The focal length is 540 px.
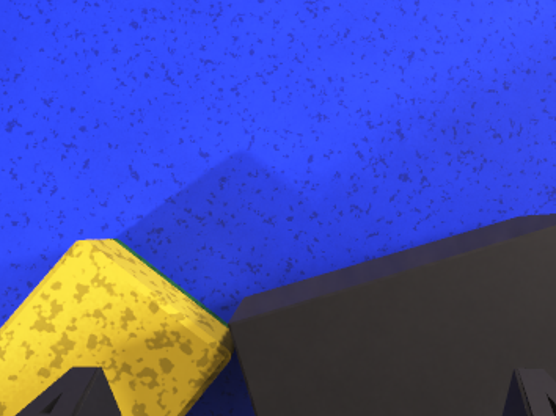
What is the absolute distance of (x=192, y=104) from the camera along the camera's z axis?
213 mm

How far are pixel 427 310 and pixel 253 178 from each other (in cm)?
9.2

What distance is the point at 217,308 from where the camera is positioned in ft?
0.688

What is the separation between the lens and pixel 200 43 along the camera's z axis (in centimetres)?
21.4

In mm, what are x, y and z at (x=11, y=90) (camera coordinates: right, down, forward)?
(-95, -42, 215)

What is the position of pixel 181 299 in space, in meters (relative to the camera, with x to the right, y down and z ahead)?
(-0.033, 0.032, 0.193)

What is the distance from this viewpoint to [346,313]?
0.484 feet

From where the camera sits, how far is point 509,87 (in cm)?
21.2

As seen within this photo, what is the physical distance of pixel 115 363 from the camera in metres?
0.173

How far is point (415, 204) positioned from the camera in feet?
0.690

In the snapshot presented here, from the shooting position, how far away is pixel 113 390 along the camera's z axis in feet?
0.568
